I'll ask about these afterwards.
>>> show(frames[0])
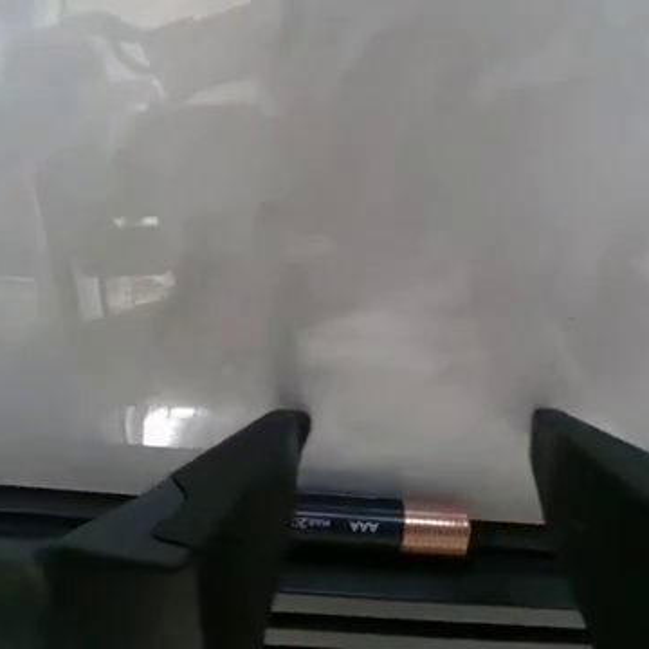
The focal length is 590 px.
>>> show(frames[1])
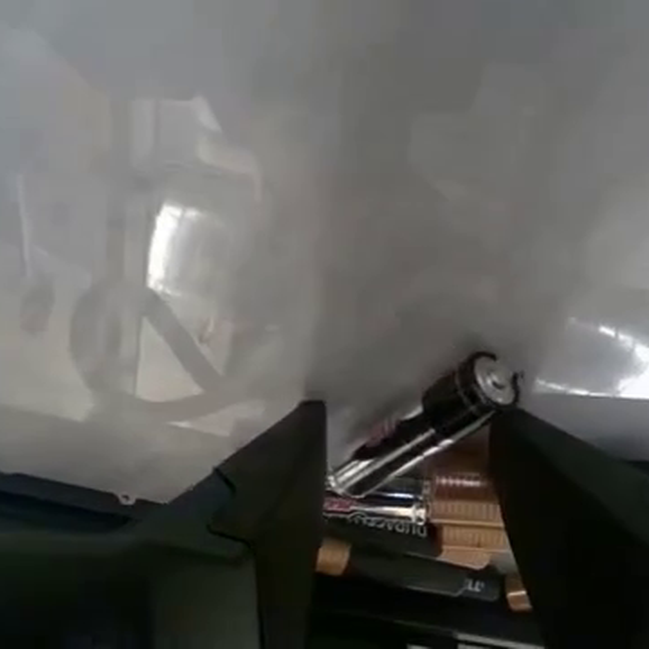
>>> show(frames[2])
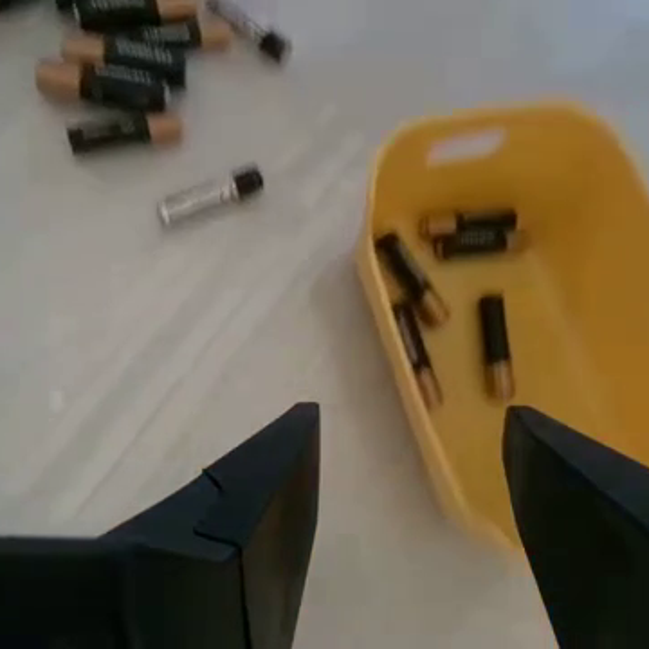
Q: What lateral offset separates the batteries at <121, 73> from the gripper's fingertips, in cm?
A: left by 9.8 centimetres
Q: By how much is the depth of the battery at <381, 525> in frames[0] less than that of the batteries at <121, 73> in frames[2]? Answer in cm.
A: 11.5 centimetres
